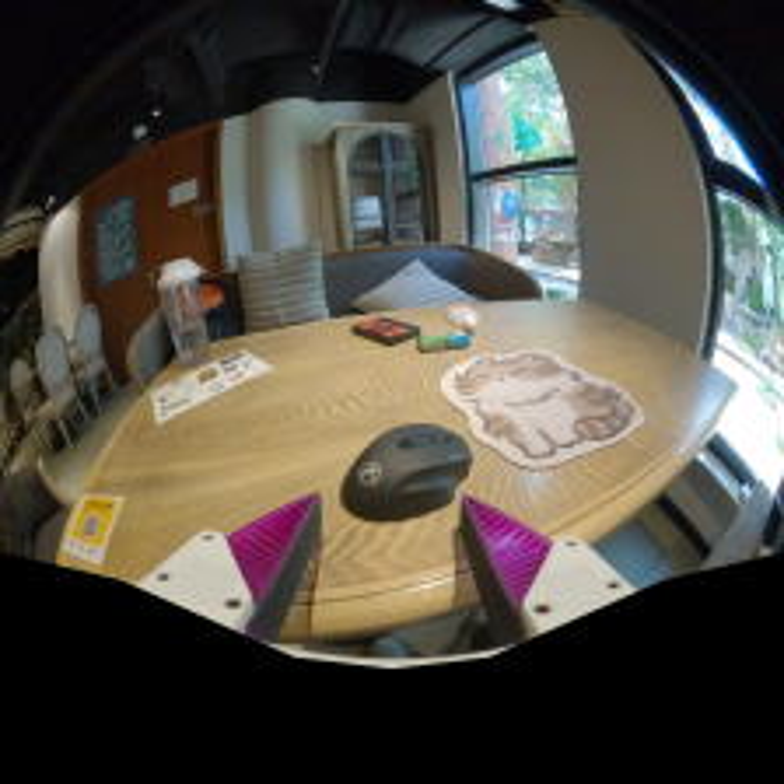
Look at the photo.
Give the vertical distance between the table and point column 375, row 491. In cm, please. 2.3cm
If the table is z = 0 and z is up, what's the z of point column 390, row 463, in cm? 3.5cm
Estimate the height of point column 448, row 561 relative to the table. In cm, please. 0.0cm
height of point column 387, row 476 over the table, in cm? 3.1cm
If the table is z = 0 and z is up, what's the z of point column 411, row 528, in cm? 0.0cm
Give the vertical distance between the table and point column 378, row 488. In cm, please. 2.5cm
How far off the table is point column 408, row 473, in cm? 3.2cm
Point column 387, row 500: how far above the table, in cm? 1.8cm
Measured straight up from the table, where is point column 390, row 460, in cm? 3.5cm
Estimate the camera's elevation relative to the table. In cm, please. 19.5cm
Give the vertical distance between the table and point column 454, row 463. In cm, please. 2.3cm
